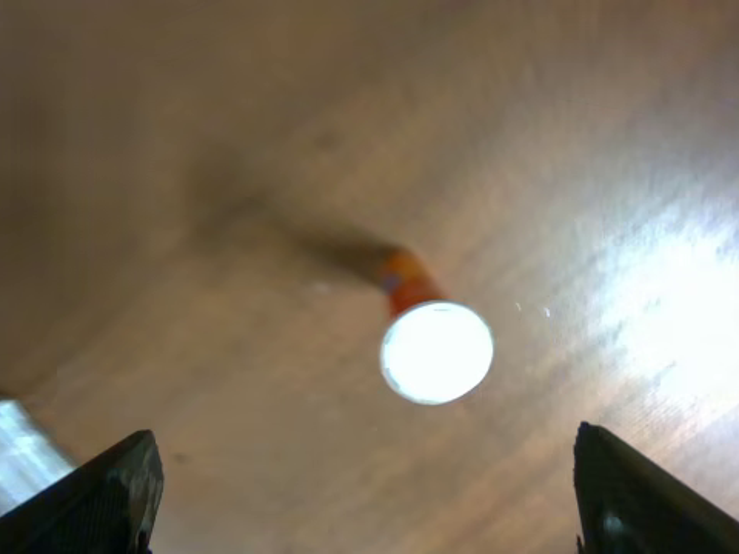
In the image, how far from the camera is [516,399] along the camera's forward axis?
31.8 cm

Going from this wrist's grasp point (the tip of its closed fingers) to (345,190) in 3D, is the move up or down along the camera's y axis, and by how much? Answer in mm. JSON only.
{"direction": "up", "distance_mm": 85}

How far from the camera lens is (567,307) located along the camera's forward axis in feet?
1.006

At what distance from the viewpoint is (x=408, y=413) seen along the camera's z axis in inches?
12.55

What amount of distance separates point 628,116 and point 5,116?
360mm

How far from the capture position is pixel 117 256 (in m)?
0.297

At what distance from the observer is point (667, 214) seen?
297mm

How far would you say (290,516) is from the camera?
0.332 metres

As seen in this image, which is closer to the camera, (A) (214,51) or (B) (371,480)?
(A) (214,51)

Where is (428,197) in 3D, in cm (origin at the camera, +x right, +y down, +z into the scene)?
(3.4, -4.6, 29.3)

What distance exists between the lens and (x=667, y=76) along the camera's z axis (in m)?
0.282

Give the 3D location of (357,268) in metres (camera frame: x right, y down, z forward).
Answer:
(-0.007, -0.005, 0.301)

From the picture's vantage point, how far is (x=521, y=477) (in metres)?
0.328

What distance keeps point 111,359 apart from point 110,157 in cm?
12.5

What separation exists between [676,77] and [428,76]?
0.138m

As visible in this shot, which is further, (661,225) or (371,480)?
(371,480)

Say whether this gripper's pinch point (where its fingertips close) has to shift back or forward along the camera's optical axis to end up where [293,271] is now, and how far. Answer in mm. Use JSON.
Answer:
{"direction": "forward", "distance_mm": 206}

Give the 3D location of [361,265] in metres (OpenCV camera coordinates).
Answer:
(-0.005, -0.007, 0.300)

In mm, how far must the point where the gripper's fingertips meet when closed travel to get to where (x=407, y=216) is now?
214

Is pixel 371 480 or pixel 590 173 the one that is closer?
pixel 590 173

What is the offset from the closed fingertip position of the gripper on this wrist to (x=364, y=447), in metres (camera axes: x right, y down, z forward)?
(0.001, 0.075, 0.228)

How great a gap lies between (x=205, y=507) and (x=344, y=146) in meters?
0.252

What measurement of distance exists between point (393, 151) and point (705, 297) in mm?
207

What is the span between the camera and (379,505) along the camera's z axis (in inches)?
13.04

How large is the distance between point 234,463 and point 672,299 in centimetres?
29.2
